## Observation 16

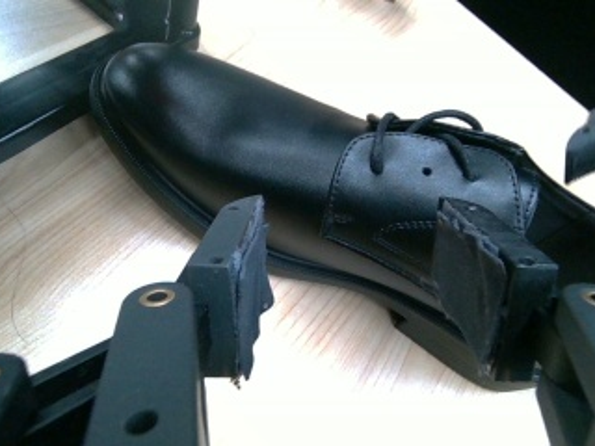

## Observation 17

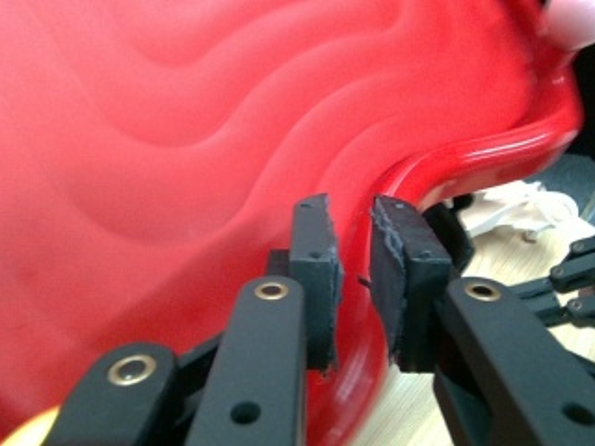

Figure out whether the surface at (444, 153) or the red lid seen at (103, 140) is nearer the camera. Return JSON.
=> {"estimate": "red lid seen at (103, 140)"}
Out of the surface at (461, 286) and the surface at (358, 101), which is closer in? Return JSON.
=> {"estimate": "surface at (461, 286)"}
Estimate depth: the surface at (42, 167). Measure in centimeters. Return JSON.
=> {"estimate_cm": 10.8}
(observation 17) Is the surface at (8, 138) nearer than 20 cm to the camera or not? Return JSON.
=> {"estimate": true}
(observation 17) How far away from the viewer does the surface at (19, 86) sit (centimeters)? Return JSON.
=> {"estimate_cm": 10.8}
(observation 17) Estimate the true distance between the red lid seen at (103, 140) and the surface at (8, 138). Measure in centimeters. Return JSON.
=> {"estimate_cm": 2.2}
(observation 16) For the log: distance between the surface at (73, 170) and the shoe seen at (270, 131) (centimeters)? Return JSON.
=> {"estimate_cm": 10.2}
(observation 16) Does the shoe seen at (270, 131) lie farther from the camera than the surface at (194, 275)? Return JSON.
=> {"estimate": true}
